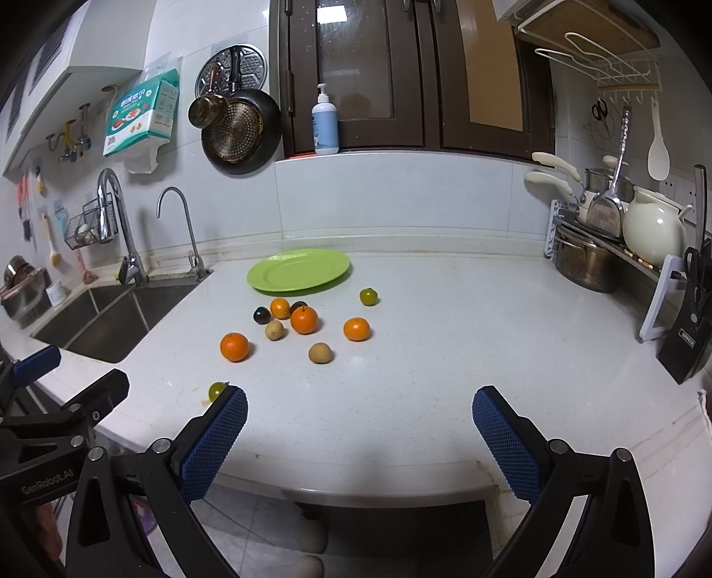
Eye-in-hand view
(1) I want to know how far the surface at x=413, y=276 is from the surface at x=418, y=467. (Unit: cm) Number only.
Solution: 39.6
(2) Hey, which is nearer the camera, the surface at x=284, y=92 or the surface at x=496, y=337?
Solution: surface at x=496, y=337
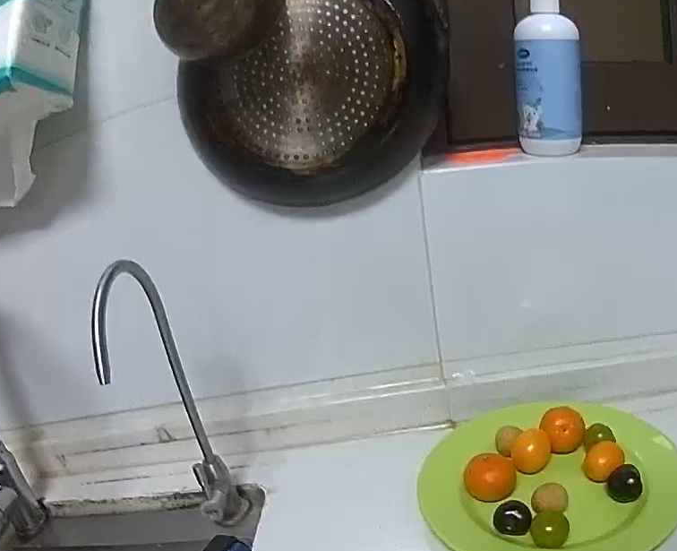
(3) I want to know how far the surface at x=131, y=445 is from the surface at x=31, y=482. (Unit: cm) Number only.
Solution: 17.2
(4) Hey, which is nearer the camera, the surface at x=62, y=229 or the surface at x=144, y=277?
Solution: surface at x=144, y=277
